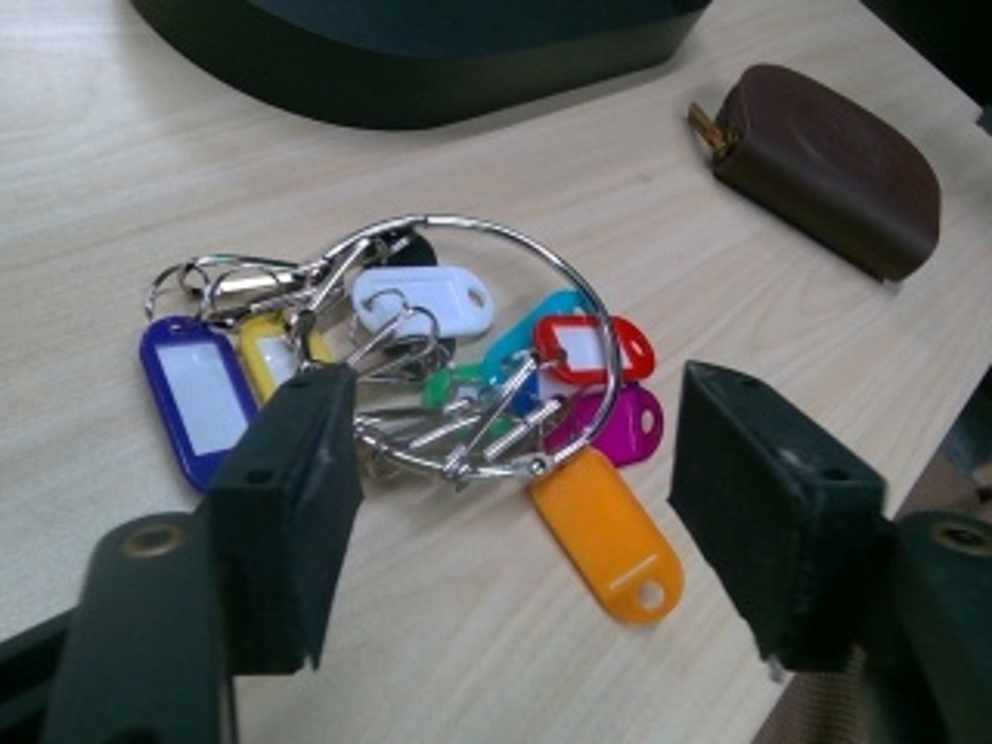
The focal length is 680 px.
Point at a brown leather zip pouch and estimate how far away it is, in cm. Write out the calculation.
Position in the image: (829, 162)
Edge pixels: (725, 102), (937, 236)
Apparent span = sqrt((937 - 725)^2 + (236 - 102)^2) = 251 px
Real span: about 10.7 cm
Depth = focal length * real span / apparent span = 680 * 10.7 / 251 = 29.0 cm
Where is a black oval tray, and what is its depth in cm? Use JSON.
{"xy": [416, 69], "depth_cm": 20.9}
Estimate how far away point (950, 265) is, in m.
0.336
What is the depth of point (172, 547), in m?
0.066
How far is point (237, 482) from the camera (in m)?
0.070
